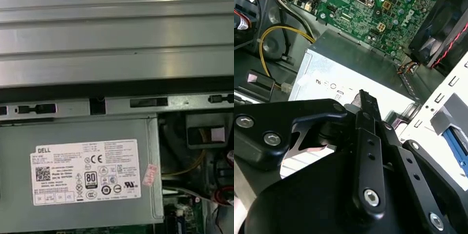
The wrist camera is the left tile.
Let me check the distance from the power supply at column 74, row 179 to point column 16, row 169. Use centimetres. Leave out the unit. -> 4
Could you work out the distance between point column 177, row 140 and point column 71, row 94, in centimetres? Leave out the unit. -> 21
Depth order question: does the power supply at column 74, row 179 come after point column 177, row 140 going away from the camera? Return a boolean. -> False
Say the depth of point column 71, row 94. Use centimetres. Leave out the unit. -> 21
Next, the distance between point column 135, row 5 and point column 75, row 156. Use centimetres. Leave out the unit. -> 25
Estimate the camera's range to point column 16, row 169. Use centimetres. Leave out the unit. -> 21
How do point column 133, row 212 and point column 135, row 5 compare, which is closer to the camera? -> point column 133, row 212
